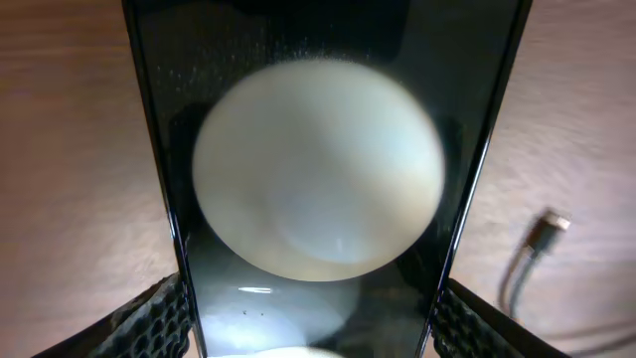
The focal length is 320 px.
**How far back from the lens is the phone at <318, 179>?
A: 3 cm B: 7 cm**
B: 7 cm

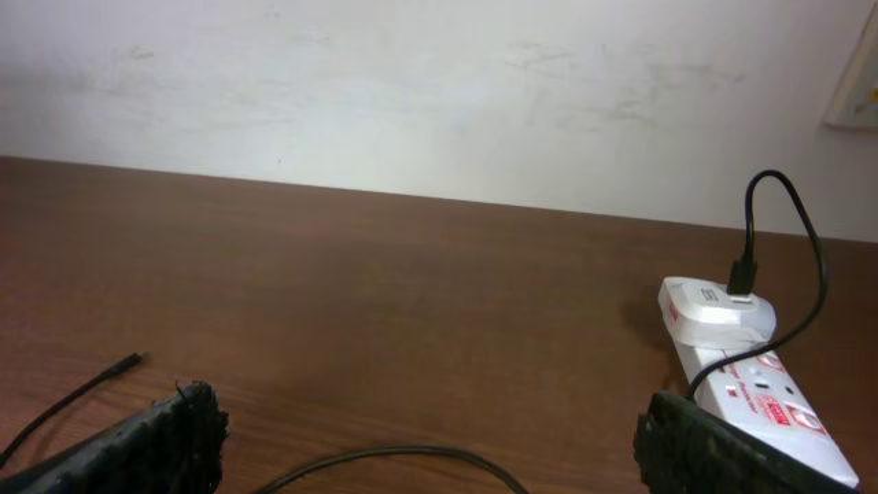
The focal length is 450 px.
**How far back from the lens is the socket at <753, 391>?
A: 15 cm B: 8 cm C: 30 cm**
C: 30 cm

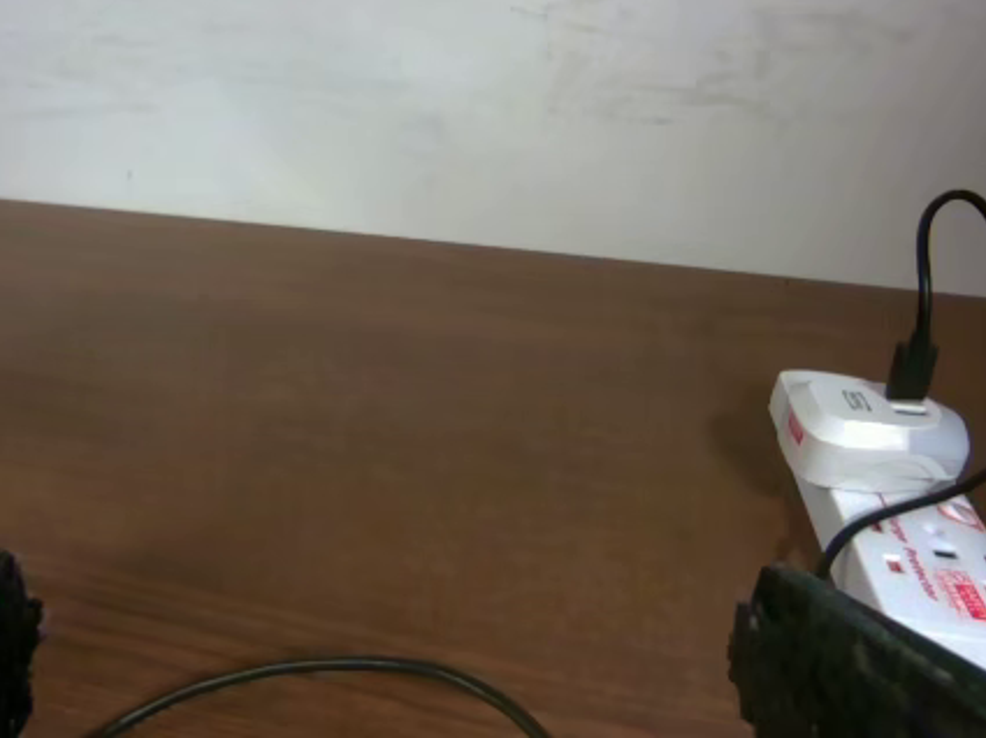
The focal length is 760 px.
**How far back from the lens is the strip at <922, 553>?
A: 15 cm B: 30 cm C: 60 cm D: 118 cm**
B: 30 cm

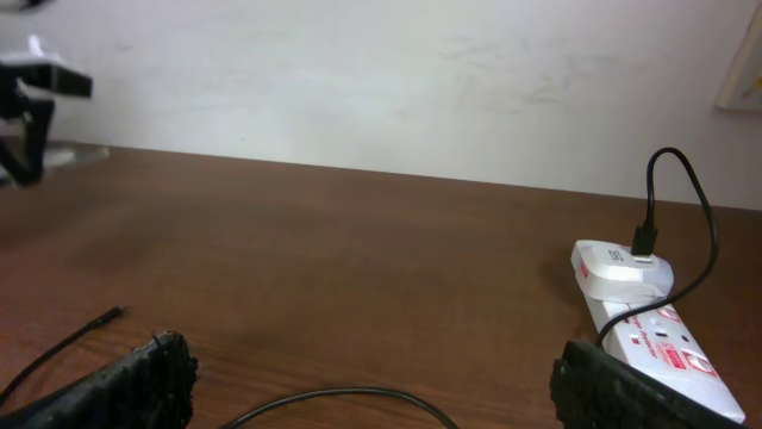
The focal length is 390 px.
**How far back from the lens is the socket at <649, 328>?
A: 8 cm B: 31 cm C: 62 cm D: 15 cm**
B: 31 cm

